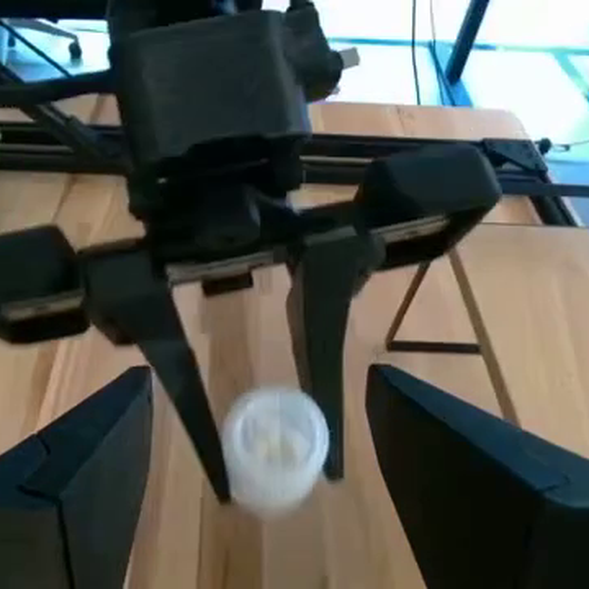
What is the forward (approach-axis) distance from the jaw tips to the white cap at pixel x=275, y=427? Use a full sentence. Along the tool axis, the white cap at pixel x=275, y=427 sits beyond the tool tip by 4.1 cm.
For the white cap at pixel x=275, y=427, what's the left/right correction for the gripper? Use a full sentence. The lateral shift required before the jaws line up with the white cap at pixel x=275, y=427 is 0.6 cm right.
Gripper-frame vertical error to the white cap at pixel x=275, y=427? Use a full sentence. To bring the jaws onto the white cap at pixel x=275, y=427 vertically in the wrist view, the gripper should travel 3.9 cm down.
